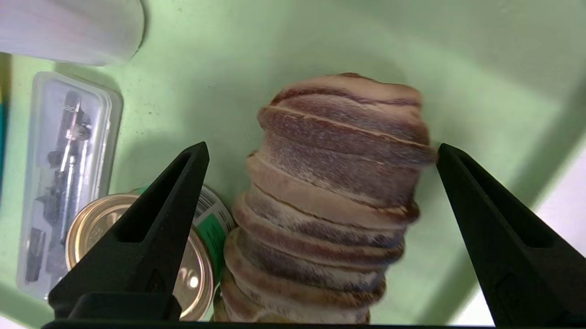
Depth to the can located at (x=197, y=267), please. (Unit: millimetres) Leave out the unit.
122
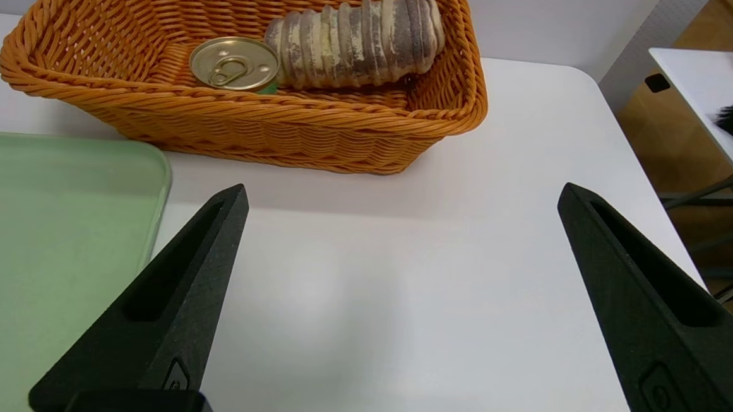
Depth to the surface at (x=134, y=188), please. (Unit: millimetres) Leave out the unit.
301
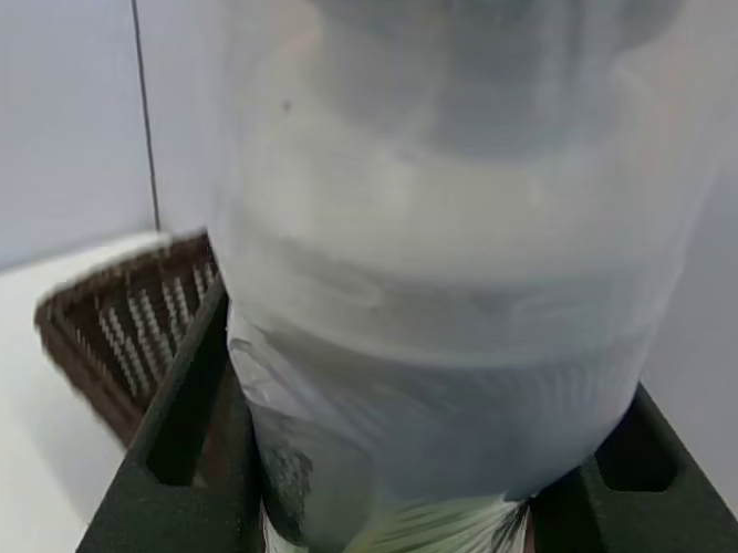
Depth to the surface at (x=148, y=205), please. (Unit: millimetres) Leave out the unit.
715
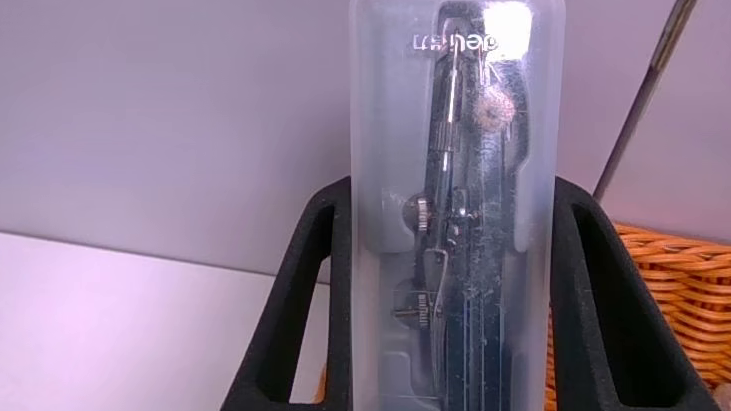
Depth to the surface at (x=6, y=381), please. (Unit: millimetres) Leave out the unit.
307
